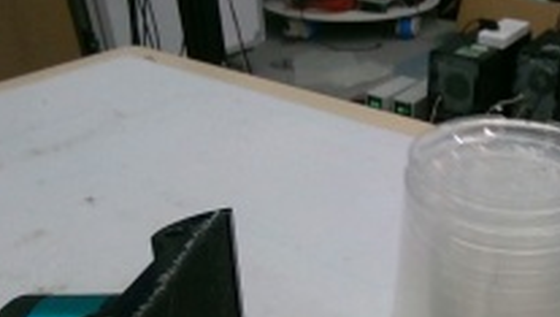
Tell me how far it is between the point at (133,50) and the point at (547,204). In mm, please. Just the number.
827
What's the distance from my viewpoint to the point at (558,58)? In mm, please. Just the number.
1649
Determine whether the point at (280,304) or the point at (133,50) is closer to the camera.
point at (280,304)
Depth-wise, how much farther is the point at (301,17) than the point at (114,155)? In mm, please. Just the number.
2540
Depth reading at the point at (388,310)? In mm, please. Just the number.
351
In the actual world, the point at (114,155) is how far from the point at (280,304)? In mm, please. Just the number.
274
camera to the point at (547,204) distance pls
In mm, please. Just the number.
116
